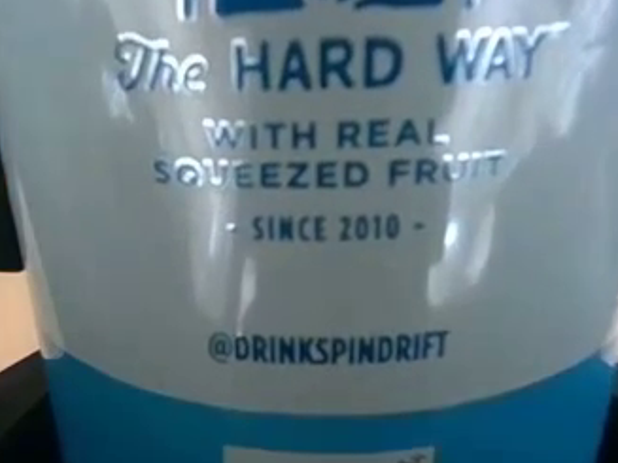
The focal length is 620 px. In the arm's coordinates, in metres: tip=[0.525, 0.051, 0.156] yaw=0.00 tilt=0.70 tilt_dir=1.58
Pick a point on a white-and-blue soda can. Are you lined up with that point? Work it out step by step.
White-and-blue soda can: pixel (333, 97)
Going straight down, the gripper lands at: (318, 347)
Error right in the image ~ -0.004 m
Error up in the image ~ 0.006 m
Image right, in the arm's axes = (cos(yaw), sin(yaw)) = (cos(0.00), sin(0.00)) = (1.000, 0.000)
Image up, in the arm's axes = (-sin(yaw), cos(yaw)) = (0.000, 1.000)
Move = error right * image right + error up * image up = -0.004 * (1.000, 0.000) + 0.006 * (0.000, 1.000) = (-0.004, 0.006) m
Target = tip + move = (0.525, 0.051) + (-0.004, 0.006) = (0.521, 0.057) m
Length of the move = sqrt((-0.004)**2 + 0.006**2) = 0.007 m
Lined up (within 0.02 m)? 0.007 < 0.02, so yes
